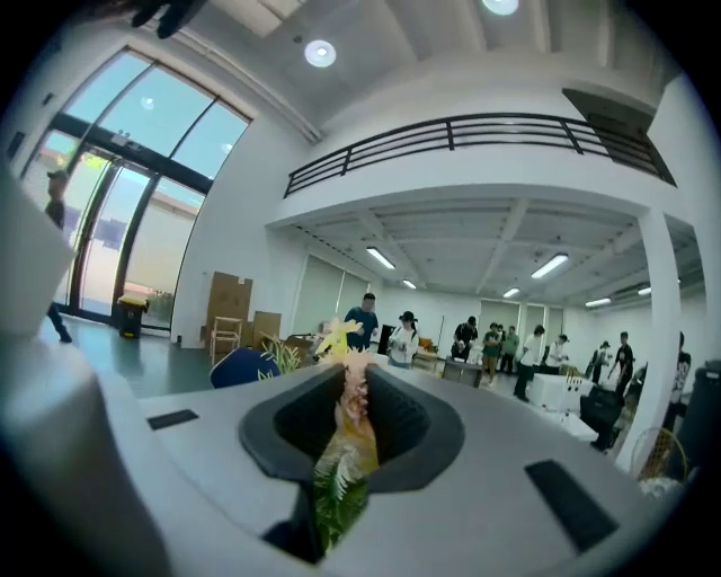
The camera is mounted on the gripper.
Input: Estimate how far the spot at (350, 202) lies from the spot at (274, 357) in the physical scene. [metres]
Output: about 1.770 metres
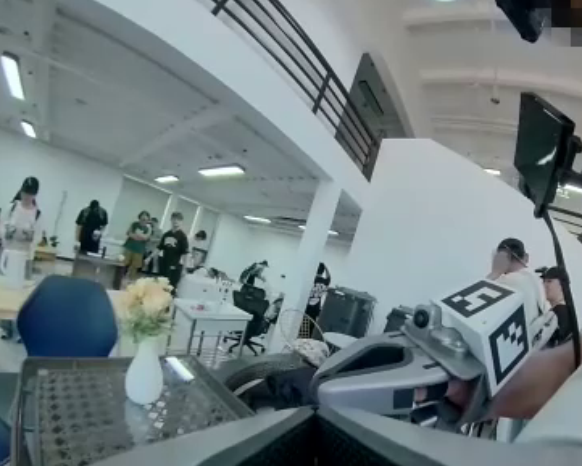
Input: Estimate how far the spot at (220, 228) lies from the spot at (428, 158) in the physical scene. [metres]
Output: about 5.279 metres
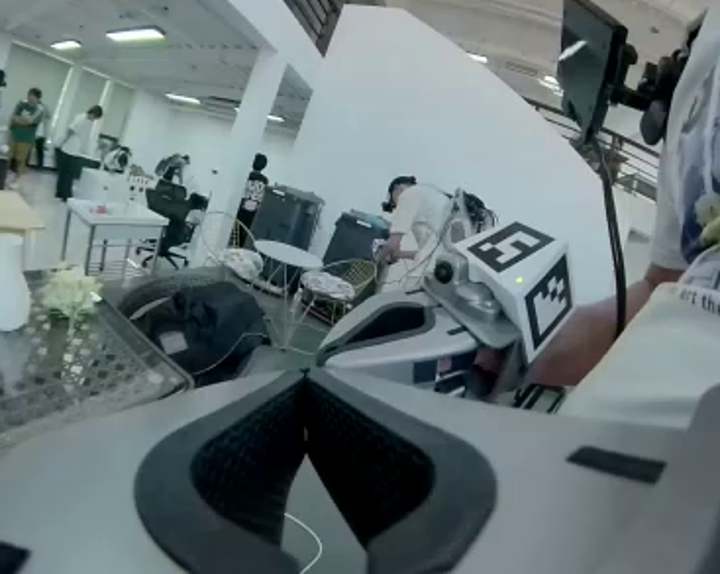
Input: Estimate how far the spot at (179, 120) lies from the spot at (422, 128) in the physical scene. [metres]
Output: about 4.619 metres
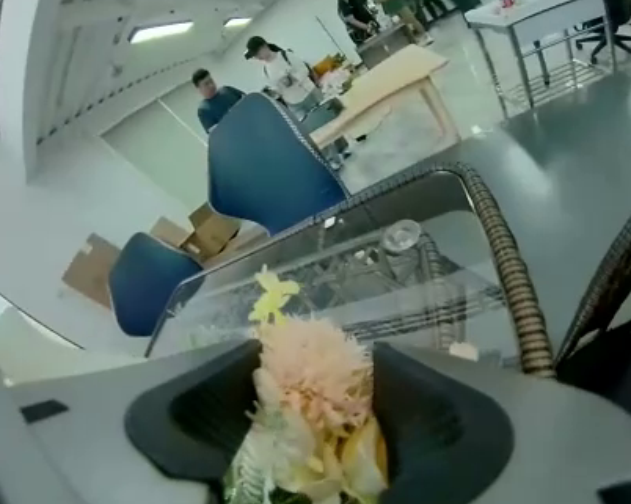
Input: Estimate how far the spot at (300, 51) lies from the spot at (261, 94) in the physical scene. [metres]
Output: about 5.995 metres
